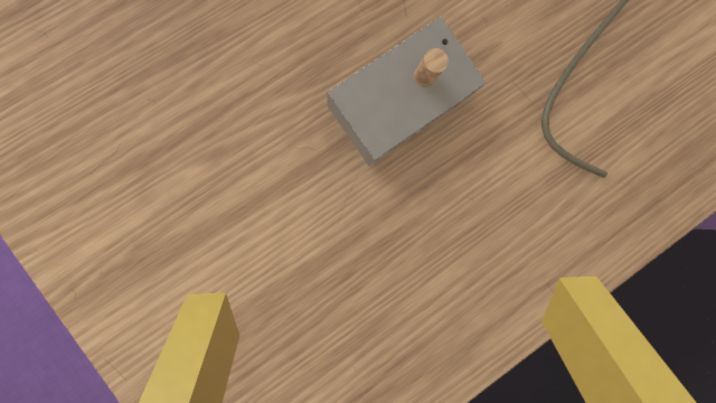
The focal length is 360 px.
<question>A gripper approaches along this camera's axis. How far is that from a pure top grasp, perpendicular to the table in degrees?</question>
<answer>5°</answer>
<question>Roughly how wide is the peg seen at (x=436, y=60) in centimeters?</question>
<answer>1.4 centimetres</answer>
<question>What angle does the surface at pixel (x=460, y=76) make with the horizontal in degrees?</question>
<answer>0°</answer>
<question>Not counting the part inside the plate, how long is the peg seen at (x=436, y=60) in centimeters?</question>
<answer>2.4 centimetres</answer>
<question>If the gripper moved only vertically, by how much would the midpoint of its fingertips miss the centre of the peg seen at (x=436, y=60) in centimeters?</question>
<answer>11.6 centimetres</answer>
